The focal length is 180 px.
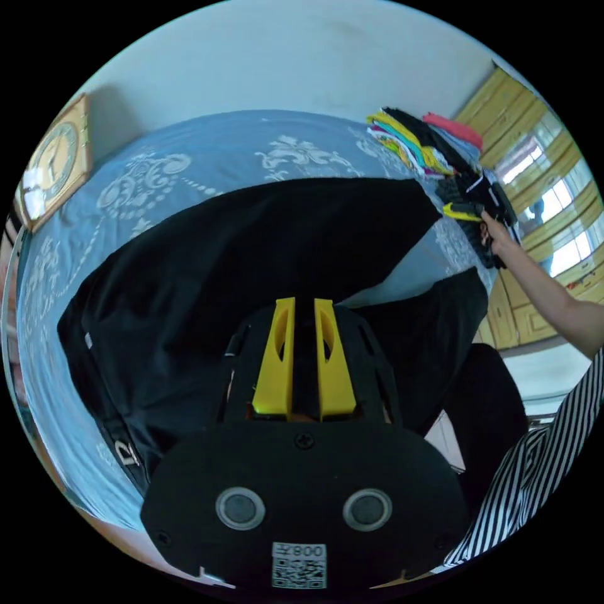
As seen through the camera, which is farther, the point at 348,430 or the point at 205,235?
the point at 205,235

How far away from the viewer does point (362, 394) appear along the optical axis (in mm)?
66

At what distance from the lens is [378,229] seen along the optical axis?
0.269 metres

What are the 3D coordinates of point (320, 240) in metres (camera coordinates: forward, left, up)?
(0.228, -0.022, 0.090)

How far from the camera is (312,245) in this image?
0.222 m

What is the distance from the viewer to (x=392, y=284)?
0.243 m

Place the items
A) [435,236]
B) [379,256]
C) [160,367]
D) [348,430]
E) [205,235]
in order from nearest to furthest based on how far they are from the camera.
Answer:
[348,430] < [160,367] < [205,235] < [379,256] < [435,236]

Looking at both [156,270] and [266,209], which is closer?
[156,270]

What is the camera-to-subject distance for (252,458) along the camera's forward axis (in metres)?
0.042

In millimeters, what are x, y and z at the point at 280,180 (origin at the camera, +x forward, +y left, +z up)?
(255, 40, 215)

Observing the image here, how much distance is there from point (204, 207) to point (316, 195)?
0.173 meters

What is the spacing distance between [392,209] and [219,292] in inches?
13.85

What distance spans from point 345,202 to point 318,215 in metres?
0.070

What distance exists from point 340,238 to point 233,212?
0.497ft

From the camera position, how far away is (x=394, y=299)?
23.7cm

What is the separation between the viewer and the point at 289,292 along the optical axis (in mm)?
195

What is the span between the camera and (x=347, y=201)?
0.270m

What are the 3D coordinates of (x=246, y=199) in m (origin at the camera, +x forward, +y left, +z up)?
(0.217, 0.082, 0.154)

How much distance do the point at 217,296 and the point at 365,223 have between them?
0.816 feet

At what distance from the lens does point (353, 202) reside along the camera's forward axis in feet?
0.896

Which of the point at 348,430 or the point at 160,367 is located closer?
the point at 348,430

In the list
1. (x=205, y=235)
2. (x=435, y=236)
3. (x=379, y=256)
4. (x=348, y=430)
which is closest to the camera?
(x=348, y=430)

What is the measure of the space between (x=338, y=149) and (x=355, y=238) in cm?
32.0
